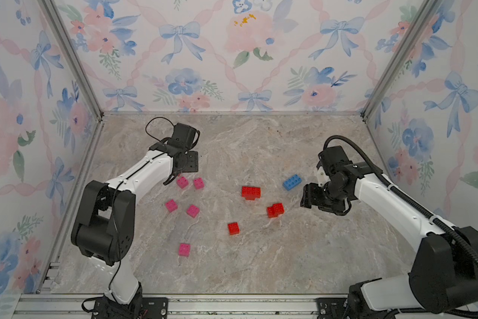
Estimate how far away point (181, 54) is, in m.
1.046
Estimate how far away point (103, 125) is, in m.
1.215
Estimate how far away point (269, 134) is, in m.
1.165
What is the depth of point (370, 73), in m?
1.114
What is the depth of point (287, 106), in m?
1.248
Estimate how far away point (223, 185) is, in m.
1.010
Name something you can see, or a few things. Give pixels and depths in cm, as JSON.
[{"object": "red 2x4 lego brick", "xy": [248, 193], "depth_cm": 95.1}, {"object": "blue 2x4 lego brick", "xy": [292, 182], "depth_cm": 99.3}]
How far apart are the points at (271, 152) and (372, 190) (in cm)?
54.9
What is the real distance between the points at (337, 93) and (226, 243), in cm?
77.8
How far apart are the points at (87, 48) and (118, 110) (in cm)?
31.2
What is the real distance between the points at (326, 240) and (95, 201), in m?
0.716
